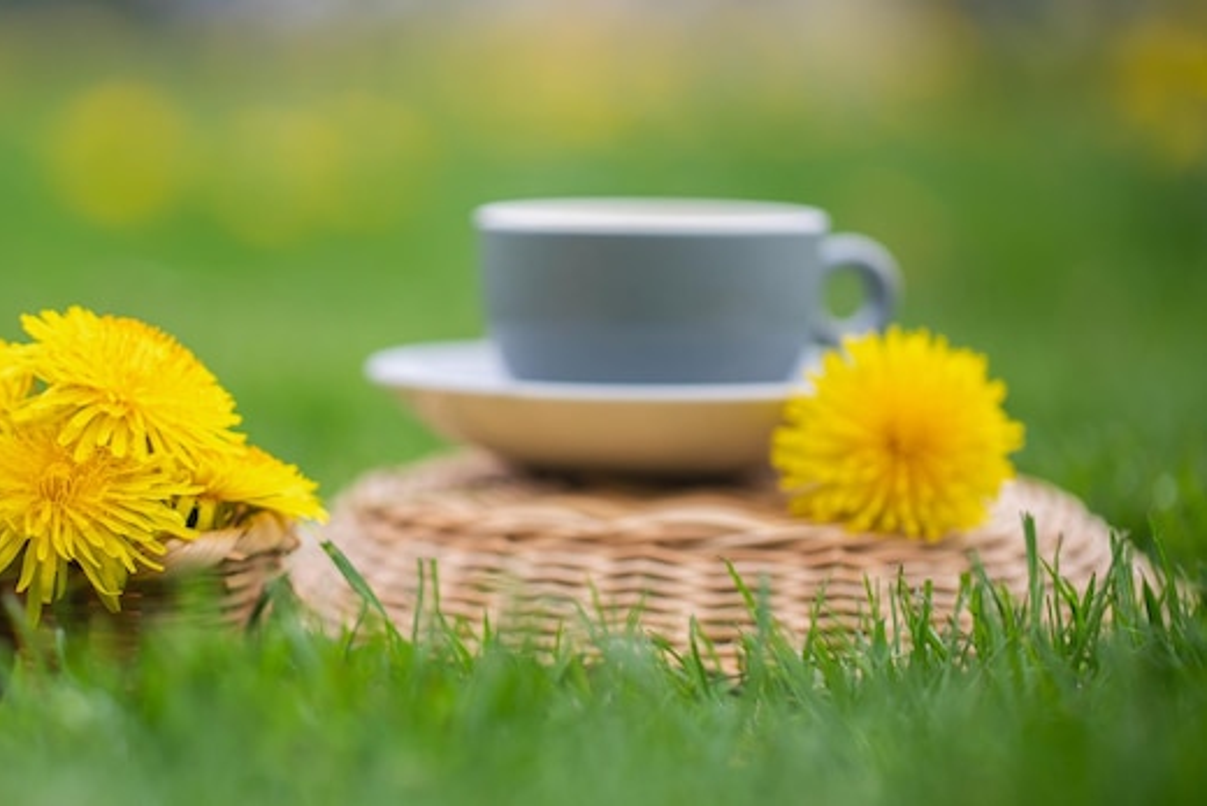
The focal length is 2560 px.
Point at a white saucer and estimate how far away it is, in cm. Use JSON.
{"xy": [588, 412], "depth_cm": 57.8}
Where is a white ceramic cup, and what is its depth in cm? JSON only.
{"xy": [669, 286], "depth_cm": 59.3}
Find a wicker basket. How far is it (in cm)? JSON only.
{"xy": [653, 551], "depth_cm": 54.2}
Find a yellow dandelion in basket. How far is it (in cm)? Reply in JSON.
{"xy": [54, 509], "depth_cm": 48.3}
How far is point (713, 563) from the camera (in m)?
0.54
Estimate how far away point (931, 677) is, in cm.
48.9
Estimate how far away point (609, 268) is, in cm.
59.4
